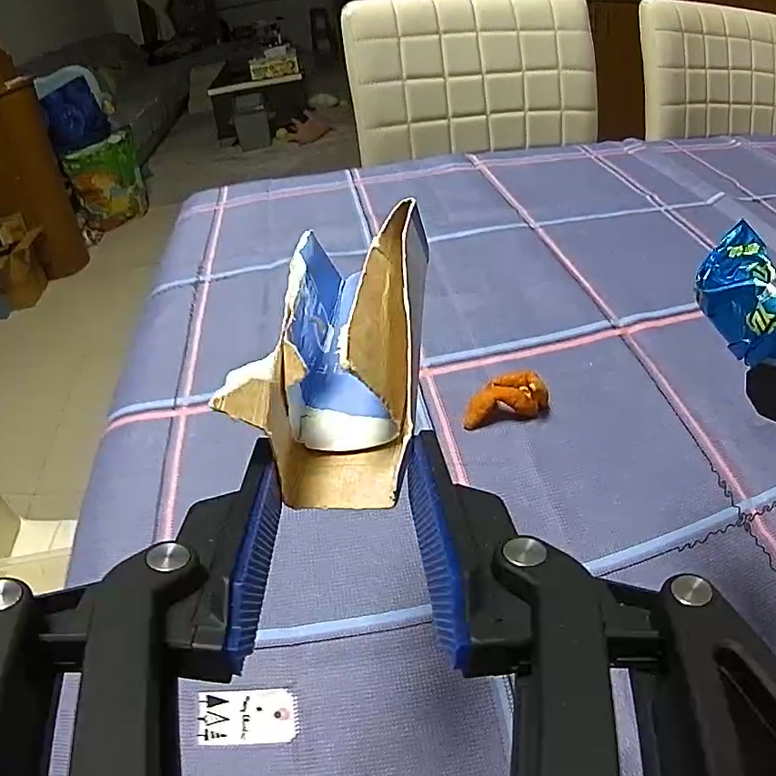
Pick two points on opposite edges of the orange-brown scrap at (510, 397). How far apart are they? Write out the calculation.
True span ~ 4.9 cm
Opposite edges: (467, 405), (548, 391)
Span in the image = sqrt((548 - 467)**2 + (405 - 391)**2) = 82 px
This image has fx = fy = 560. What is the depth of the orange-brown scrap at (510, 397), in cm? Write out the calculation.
Depth = focal length * true span / span in the image = 560 * 4.9 / 82 = 33.5 cm
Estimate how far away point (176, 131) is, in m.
3.920
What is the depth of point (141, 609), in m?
0.063
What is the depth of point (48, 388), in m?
1.639
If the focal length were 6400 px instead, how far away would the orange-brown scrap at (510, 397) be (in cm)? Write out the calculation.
Depth = focal length * true span / span in the image = 6400 * 4.9 / 82 = 382.4 cm
